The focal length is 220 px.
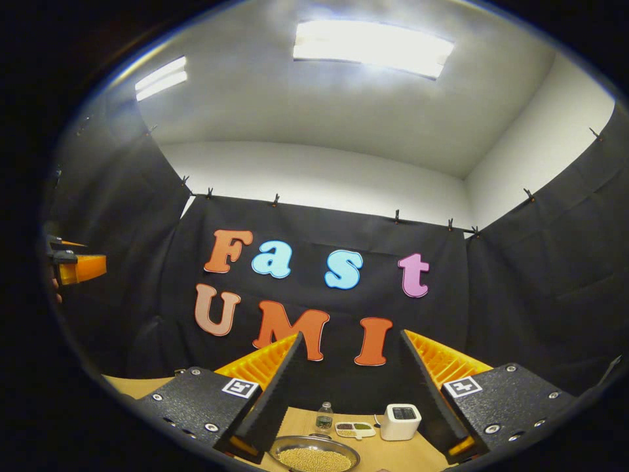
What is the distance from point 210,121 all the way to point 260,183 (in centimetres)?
124.6

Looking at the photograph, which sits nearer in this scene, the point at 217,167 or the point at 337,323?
the point at 337,323

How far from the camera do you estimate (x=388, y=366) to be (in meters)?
0.771

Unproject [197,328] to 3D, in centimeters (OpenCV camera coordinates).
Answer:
(-67.0, 53.9, 95.5)

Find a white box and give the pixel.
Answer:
(400, 421)

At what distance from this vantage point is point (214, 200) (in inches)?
52.35

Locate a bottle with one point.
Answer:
(324, 415)

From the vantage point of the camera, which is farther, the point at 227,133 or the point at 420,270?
the point at 227,133

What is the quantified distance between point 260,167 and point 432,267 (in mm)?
2031

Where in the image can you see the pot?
[314,453]

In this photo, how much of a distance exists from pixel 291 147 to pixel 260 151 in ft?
1.213

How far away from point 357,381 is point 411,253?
2.556 feet

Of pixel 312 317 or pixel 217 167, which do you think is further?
pixel 217 167

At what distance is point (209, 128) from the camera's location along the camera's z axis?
2177 millimetres

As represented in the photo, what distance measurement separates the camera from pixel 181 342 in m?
0.897

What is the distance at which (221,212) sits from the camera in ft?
4.138

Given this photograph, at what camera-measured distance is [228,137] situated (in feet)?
7.822

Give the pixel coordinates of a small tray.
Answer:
(355, 429)

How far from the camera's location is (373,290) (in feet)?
3.128

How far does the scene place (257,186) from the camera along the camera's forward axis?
6.995 feet

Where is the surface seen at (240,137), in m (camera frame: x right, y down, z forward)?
(-0.984, -1.443, 2.403)
